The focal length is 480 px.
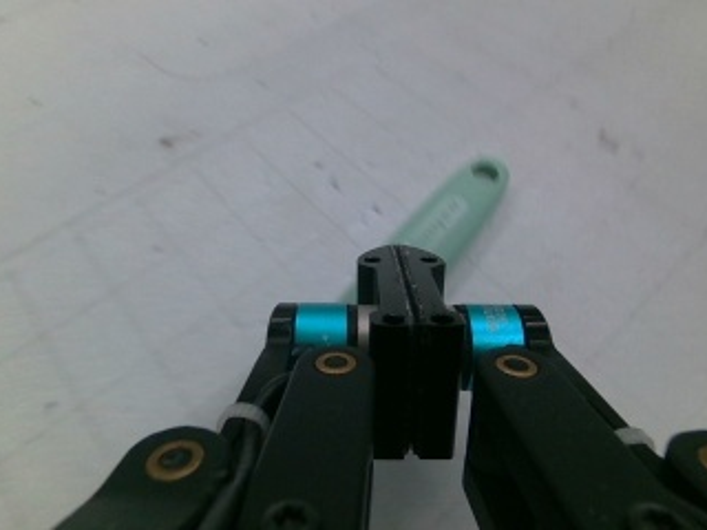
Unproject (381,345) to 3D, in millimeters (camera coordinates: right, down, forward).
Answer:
(4, 12, 74)

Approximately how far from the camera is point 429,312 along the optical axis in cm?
7.5

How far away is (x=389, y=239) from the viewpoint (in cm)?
13.5

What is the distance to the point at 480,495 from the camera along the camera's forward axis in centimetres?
6.9

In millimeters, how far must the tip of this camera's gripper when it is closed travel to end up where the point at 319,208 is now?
42

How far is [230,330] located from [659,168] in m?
0.138

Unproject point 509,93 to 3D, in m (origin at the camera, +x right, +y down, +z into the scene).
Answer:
(0.055, -0.061, 0.171)

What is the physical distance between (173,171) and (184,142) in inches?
0.52

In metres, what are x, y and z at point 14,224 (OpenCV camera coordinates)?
(-0.100, -0.012, 0.140)

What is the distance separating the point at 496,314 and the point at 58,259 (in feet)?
0.391

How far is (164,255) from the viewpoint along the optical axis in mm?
133

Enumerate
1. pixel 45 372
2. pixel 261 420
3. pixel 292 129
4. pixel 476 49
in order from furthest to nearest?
pixel 476 49 > pixel 292 129 > pixel 45 372 > pixel 261 420

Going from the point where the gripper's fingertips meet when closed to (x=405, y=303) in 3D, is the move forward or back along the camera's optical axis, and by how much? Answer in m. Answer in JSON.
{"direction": "back", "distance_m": 0.034}

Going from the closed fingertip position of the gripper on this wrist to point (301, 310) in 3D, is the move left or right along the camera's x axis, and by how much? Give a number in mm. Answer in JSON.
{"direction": "left", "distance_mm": 17}

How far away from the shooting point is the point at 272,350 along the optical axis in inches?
3.11

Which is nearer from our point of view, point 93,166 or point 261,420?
point 261,420

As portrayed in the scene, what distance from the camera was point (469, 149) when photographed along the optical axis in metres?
0.156

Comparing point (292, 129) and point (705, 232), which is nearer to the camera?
point (705, 232)

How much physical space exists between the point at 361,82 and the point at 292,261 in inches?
3.20

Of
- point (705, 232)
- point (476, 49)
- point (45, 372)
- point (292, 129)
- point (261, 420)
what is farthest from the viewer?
point (476, 49)

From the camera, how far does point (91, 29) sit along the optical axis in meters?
0.198

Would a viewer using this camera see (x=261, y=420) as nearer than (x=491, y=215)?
Yes

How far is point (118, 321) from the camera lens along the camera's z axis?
0.122 metres

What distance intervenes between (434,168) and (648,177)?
6.6 centimetres

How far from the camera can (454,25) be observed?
0.196 metres

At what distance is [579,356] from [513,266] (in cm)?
2.8

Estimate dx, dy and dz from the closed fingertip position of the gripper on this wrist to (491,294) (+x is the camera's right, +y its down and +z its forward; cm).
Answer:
(2.7, 0.0, 1.1)
